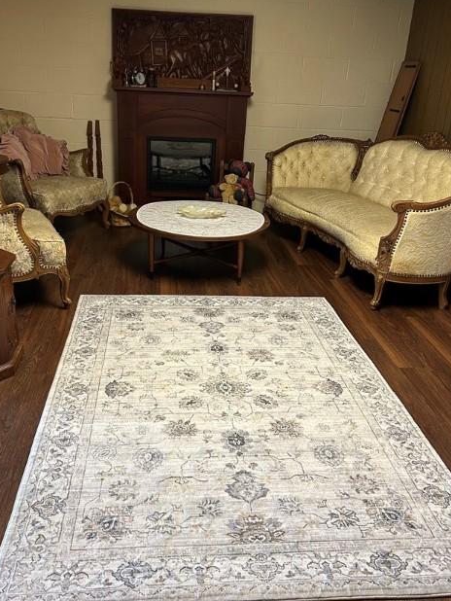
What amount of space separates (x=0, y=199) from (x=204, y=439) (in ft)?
6.29

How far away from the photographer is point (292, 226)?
5.18 meters

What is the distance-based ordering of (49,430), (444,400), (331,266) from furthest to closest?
1. (331,266)
2. (444,400)
3. (49,430)

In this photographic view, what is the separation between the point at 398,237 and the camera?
3.42 meters

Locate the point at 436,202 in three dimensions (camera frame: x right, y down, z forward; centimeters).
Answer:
(129, -59, 333)

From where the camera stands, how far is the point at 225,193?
478 centimetres

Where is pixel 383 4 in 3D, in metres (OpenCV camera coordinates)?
(1.47, -2.76, 5.11)

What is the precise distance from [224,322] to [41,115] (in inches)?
123

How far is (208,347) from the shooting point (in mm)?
2947

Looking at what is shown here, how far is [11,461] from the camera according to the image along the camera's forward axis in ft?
6.74

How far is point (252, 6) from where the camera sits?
4987mm

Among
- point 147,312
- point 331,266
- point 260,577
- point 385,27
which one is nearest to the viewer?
point 260,577

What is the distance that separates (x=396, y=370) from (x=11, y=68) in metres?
4.29

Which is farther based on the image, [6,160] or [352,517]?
[6,160]

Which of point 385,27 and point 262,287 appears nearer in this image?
point 262,287

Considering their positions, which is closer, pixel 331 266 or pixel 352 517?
pixel 352 517

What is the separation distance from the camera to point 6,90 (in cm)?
494

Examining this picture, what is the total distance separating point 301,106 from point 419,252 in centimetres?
253

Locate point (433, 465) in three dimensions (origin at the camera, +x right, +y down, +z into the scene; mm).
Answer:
(834, 660, 2179)

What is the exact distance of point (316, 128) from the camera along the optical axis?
215 inches

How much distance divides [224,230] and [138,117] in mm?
2046

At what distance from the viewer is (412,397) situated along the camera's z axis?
105 inches

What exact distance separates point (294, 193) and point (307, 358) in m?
2.25
